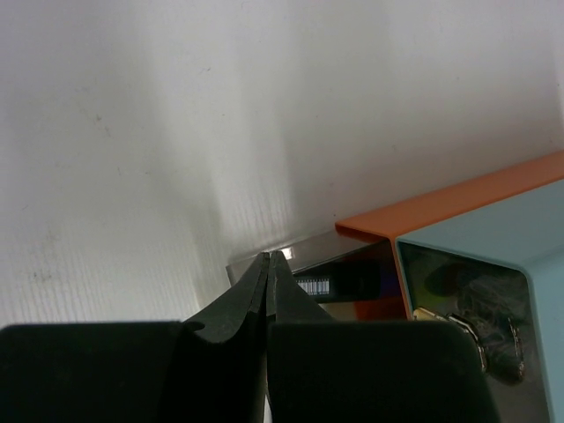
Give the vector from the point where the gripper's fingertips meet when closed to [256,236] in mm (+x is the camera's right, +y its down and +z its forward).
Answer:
(-12, -4, 79)

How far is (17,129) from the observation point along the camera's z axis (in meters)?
0.19

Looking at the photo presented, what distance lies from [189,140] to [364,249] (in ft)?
0.42

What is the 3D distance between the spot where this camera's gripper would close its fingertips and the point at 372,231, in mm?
70

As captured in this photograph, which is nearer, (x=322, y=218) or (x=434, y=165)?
(x=322, y=218)

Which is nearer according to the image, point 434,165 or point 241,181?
point 241,181

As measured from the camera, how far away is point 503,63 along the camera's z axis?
0.27 metres

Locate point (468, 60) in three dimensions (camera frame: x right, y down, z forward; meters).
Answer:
(0.140, -0.117, 0.261)

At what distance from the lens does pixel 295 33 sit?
22.5cm

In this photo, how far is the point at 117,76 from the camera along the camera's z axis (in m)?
0.20

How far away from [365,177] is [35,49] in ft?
0.69

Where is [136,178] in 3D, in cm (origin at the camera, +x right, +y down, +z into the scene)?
(-8.8, -2.1, 20.6)

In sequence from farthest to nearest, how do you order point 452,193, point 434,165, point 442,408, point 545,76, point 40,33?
1. point 545,76
2. point 434,165
3. point 452,193
4. point 40,33
5. point 442,408

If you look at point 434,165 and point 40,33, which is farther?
point 434,165

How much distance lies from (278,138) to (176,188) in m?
0.07

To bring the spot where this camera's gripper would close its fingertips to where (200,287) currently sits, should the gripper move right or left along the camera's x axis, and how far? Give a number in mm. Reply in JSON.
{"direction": "left", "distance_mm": 48}

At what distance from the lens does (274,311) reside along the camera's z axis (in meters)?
0.08

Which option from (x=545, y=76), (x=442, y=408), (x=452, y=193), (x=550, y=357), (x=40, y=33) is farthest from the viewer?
(x=545, y=76)

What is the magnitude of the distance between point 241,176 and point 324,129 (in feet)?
0.21

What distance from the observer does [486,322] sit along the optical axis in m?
0.12

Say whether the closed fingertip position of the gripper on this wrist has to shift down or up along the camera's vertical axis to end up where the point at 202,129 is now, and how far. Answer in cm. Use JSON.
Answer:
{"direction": "up", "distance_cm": 7.1}

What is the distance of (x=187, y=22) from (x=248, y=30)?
3.7cm

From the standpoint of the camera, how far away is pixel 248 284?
0.10 m

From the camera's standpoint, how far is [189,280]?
21.9 cm

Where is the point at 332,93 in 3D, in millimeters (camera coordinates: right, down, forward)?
(33, -81, 235)

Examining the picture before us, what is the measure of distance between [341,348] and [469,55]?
0.30 m

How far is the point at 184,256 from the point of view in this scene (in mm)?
217
